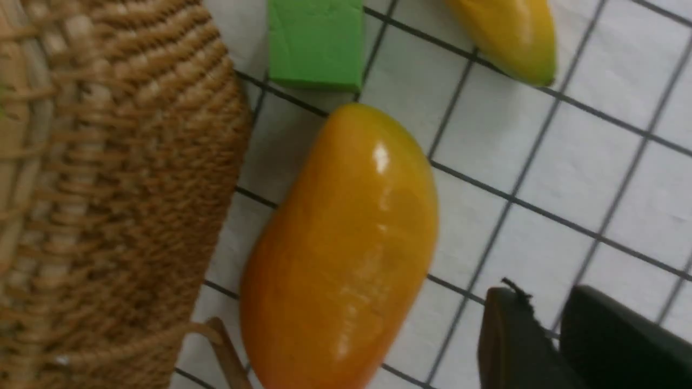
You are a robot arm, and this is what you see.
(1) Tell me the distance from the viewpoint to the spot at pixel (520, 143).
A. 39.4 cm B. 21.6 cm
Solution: B
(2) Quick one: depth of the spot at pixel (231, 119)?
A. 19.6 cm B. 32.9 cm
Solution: A
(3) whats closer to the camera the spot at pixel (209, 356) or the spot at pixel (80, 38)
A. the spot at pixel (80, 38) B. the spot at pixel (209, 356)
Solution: A
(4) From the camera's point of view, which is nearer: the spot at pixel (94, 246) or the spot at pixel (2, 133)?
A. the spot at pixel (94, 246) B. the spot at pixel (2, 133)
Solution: B
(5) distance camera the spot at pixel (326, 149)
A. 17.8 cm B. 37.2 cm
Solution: A
